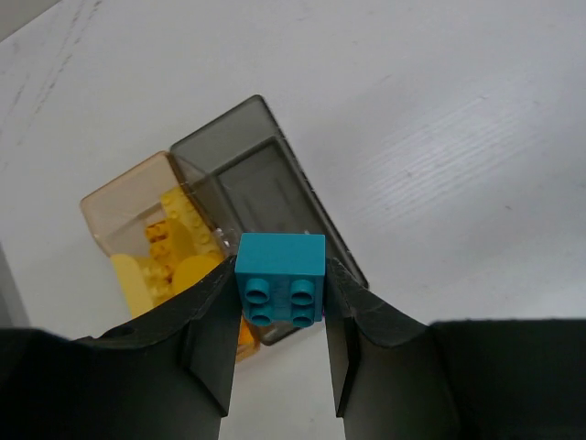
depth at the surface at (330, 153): 31 centimeters
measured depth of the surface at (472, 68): 30 centimeters
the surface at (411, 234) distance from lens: 29 centimeters
